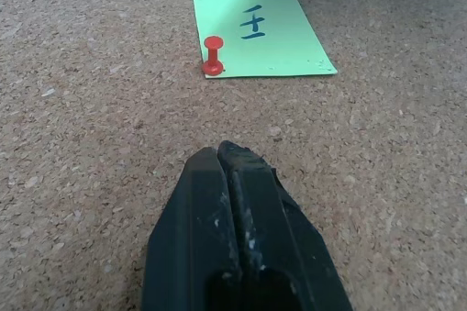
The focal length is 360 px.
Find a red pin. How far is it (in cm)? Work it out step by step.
Location: (213, 55)
Edge pixels: (213, 36), (213, 75)
Size in the image = 75 - 36 = 39 px
True size ≈ 1.5 cm
Depth = focal length * true size / size in the image = 360 * 1.5 / 39 = 13.8 cm
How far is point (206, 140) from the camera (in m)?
0.12
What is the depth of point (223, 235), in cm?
6.2
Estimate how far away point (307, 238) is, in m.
0.07
